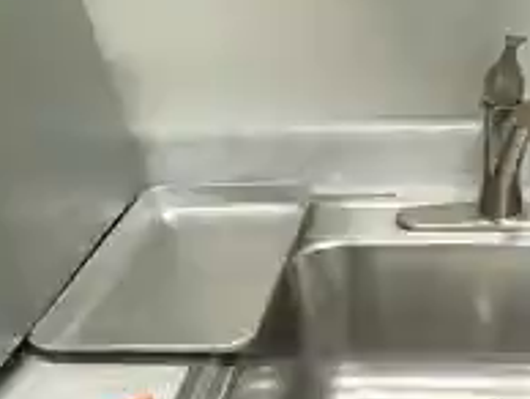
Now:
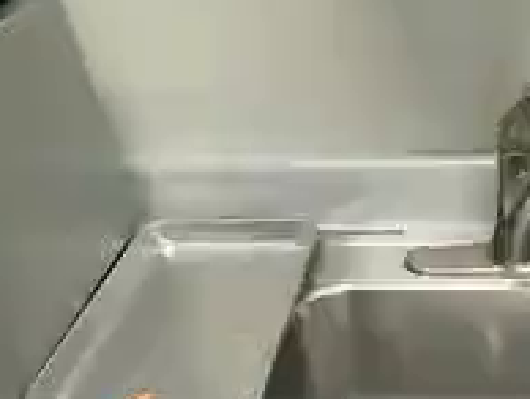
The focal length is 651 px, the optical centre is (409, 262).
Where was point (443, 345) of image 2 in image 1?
[434, 299]
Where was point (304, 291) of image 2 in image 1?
[299, 244]
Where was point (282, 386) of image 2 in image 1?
[277, 340]
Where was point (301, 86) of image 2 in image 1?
[297, 52]
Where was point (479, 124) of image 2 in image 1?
[464, 88]
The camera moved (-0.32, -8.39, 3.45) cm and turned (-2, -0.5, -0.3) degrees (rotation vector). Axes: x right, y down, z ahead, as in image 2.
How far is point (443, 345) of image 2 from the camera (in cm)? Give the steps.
In image 1: (434, 299)
Lens distortion: small
With the camera's turn undone = (434, 299) rotated by (2, 0.5, 0.3) degrees = (440, 276)
Disparity in y = 276 − 345 = -69 px
Pixels from centre = 276 − 262 = 14 px
Depth = (focal length × move down − pixels from centre × move ahead) / disparity = (651 × (-8.39) − 14 × 3.45) / (-69) = (-5461.89 − 48.3) / (-69) = -5510.19 / (-69) = 79.9 cm
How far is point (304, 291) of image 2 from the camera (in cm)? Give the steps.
In image 1: (299, 244)
Lens distortion: small
With the camera's turn undone = (299, 244) rotated by (2, 0.5, 0.3) degrees = (305, 221)
Disparity in y = 221 − 291 = -70 px
Pixels from centre = 221 − 262 = -41 px
Depth = (focal length × move down − pixels from centre × move ahead) / disparity = (651 × (-8.39) − (-41) × 3.45) / (-70) = (-5461.89 − (-141.45)) / (-70) = -5320.44 / (-70) = 76.0 cm
